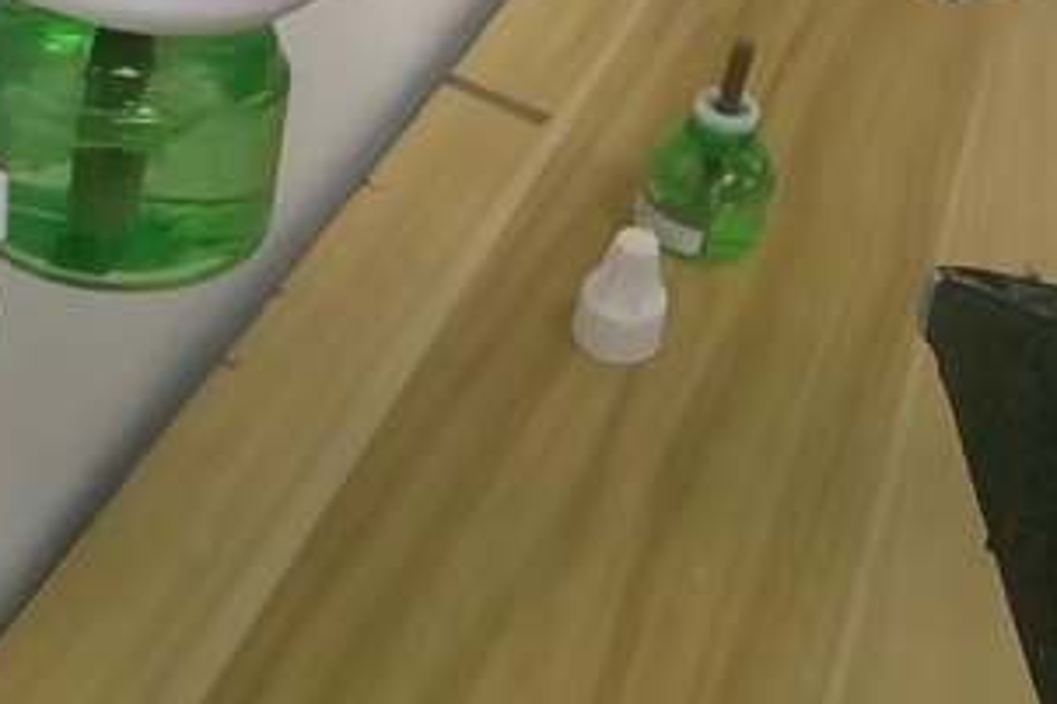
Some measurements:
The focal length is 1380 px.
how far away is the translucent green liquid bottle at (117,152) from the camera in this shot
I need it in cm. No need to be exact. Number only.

17

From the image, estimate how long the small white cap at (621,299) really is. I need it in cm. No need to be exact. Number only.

4

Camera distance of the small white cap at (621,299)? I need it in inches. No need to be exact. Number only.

16

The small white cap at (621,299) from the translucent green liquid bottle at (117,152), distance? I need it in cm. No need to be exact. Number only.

28

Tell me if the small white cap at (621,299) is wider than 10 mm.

yes

